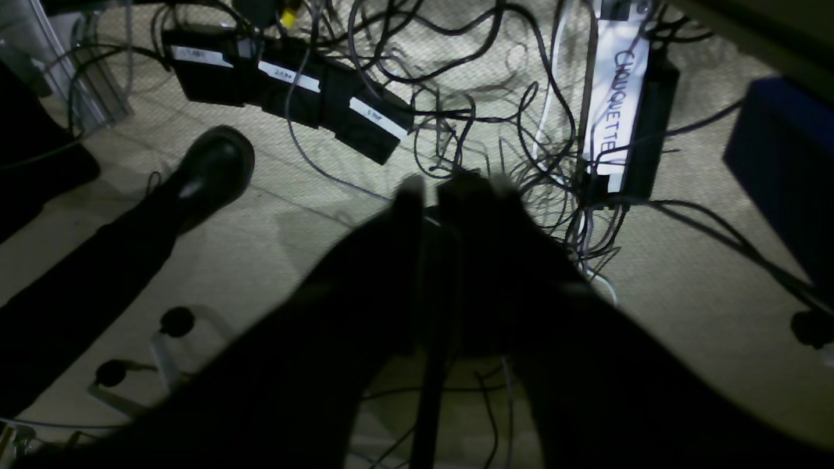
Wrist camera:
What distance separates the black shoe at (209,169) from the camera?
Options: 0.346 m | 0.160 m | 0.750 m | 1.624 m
0.750 m
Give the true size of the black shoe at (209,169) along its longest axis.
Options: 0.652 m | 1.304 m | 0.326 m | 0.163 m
0.163 m
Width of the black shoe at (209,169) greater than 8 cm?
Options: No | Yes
Yes
